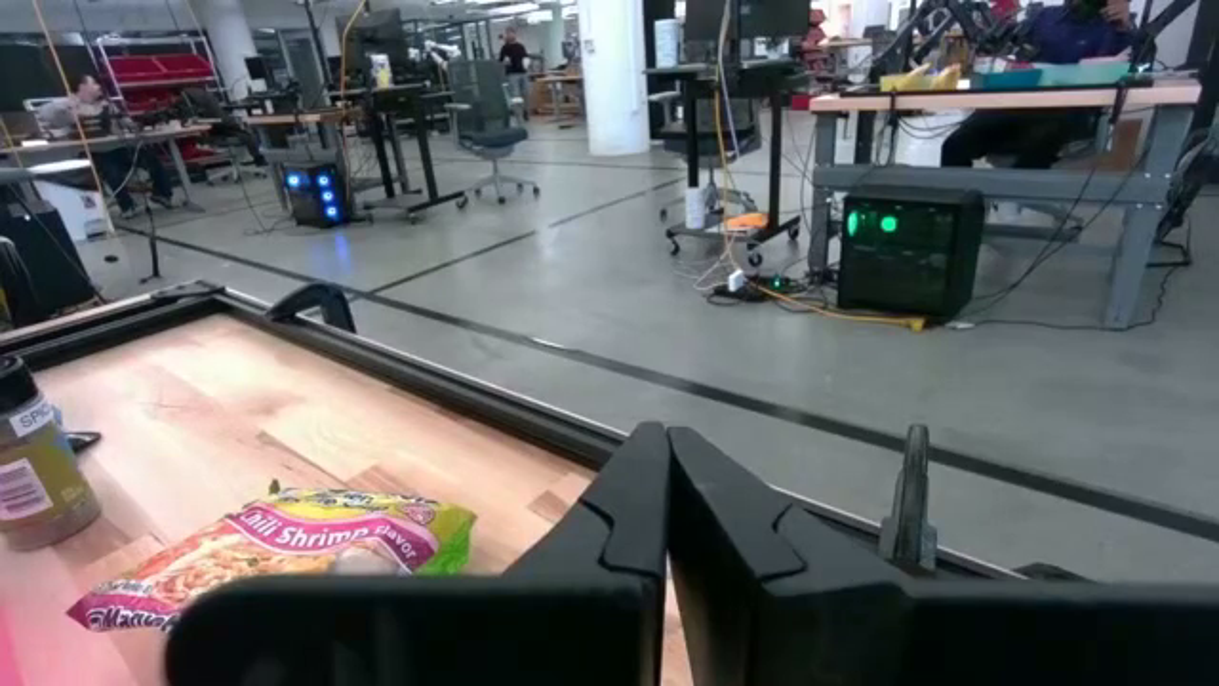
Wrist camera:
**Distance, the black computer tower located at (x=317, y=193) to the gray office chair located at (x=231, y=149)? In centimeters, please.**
138.6

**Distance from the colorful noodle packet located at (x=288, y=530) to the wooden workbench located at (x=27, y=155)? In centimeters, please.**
564.4

